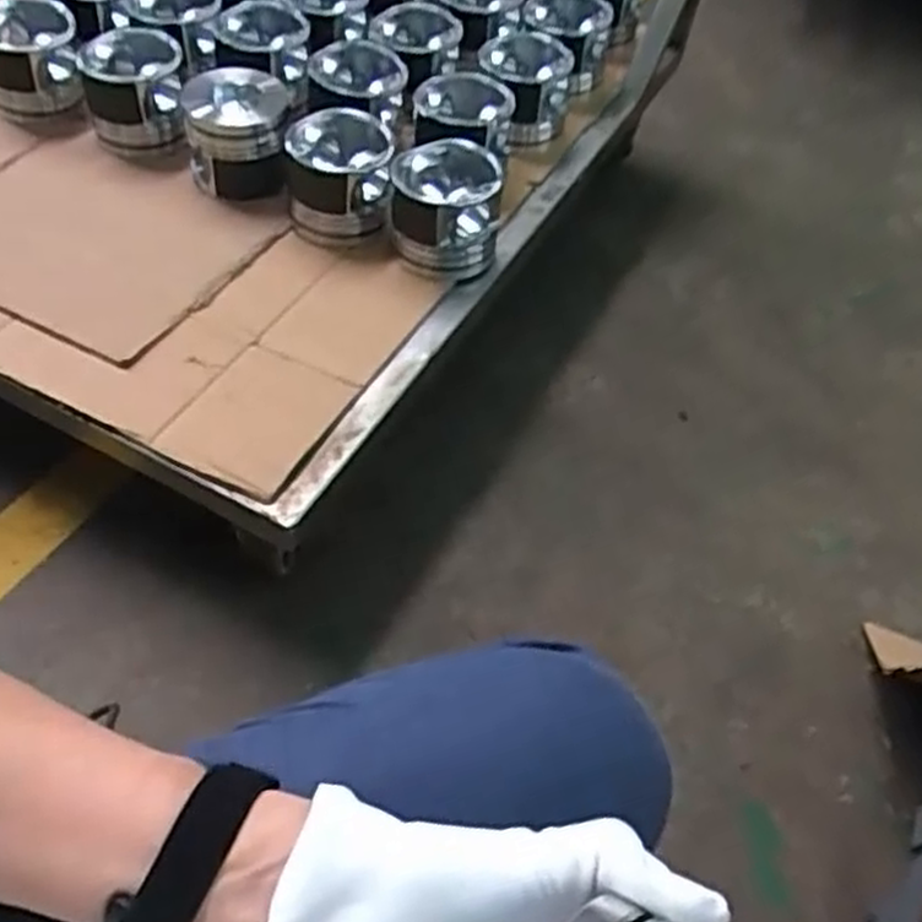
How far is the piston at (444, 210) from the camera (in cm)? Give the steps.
Edge pixels: (455, 138), (456, 282)
Physical span ~ 15.3 cm
Span in pixels = sqrt((456 - 455)**2 + (282 - 138)**2) = 144 px
Focal length ~ 930 px
Depth = focal length * physical span / span in pixels = 930 * 15.3 / 144 = 98.8 cm
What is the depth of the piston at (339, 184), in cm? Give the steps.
Edge pixels: (339, 108), (339, 244)
Physical span ~ 14.8 cm
Span in pixels = 244 - 108 = 136 px
Depth = focal length * physical span / span in pixels = 930 * 14.8 / 136 = 101.2 cm
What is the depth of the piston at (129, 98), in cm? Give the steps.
Edge pixels: (129, 26), (129, 155)
Physical span ~ 14.5 cm
Span in pixels = 155 - 26 = 129 px
Depth = focal length * physical span / span in pixels = 930 * 14.5 / 129 = 104.5 cm
